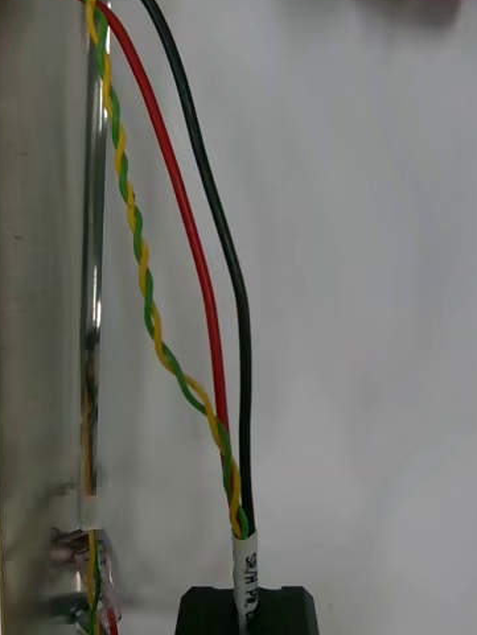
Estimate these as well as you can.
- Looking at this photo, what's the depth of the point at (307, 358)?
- roughly 12.1 centimeters
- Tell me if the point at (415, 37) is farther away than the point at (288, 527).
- no
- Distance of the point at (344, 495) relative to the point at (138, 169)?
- roughly 9.2 centimeters
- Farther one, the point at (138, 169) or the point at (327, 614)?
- the point at (327, 614)
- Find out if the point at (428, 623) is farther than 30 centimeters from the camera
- no
